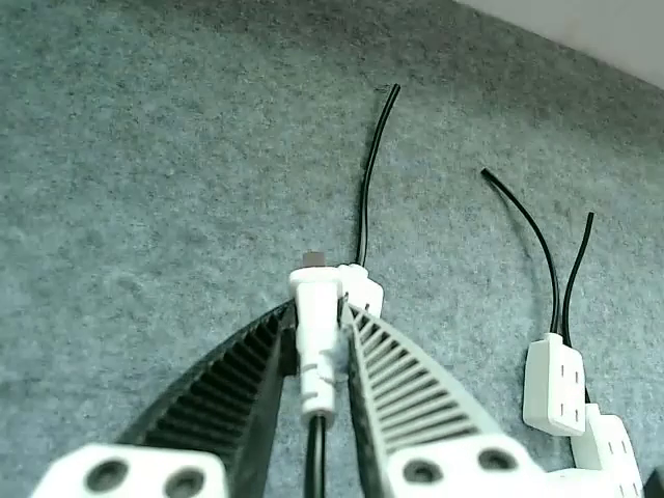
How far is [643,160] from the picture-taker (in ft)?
1.423

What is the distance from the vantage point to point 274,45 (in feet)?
0.930

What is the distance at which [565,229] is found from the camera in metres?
0.346

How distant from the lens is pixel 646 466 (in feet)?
0.982

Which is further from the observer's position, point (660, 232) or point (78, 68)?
point (660, 232)

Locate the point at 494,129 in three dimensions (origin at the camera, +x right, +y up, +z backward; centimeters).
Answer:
(12.1, 9.0, -35.0)

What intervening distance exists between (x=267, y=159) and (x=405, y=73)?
13.6 centimetres

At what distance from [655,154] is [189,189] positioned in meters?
0.442

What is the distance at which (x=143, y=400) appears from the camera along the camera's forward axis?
0.613 feet

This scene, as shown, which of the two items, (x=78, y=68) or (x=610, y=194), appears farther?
(x=610, y=194)

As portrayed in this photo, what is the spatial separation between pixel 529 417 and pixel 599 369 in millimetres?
84

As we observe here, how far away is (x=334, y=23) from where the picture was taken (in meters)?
0.314

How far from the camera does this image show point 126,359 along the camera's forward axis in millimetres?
189

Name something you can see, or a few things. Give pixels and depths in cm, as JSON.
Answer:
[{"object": "white plug", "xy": [314, 332], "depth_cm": 12.1}]

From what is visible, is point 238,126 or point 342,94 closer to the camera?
point 238,126

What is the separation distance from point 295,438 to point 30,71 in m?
0.204

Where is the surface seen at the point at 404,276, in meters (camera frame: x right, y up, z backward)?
(0.041, -0.015, -0.266)

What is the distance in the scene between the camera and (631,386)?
31.9 cm
